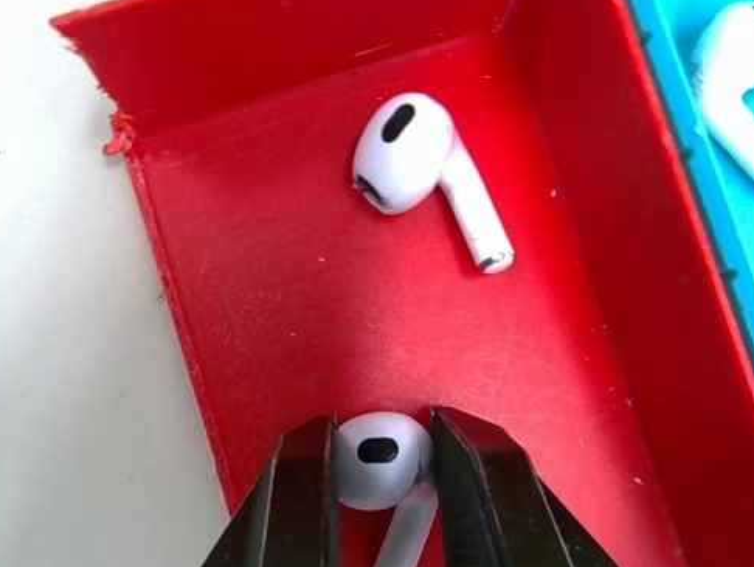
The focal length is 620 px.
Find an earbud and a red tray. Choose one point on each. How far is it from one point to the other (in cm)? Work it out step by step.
Earbud: pixel (411, 151), depth ≈ 9.9 cm
Red tray: pixel (318, 305), depth ≈ 10.9 cm
Difference in the image plane ≈ 2.8 cm
Depth difference = 10.9 - 9.9 = 1.0 cm
Total distance = √(difference in the image plane² + depth difference²) = √(2.8² + 1.0²) = 3.0 cm
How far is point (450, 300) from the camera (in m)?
0.110
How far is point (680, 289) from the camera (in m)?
0.092
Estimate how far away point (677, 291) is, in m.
0.092
